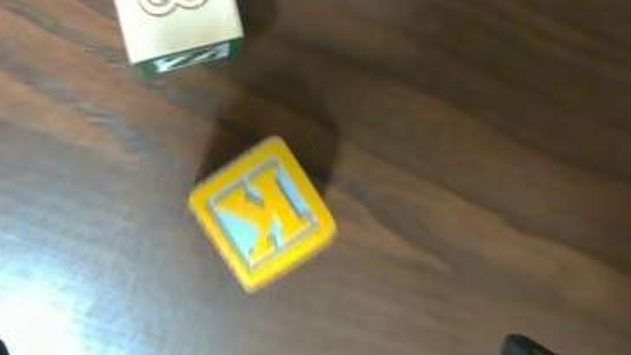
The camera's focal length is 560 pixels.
In the real world, how wide is the block located at [256, 204] (inches)?

around 1.2 inches

Estimate the camera's range to the block located at [256, 204]. [inches]

around 5.8 inches

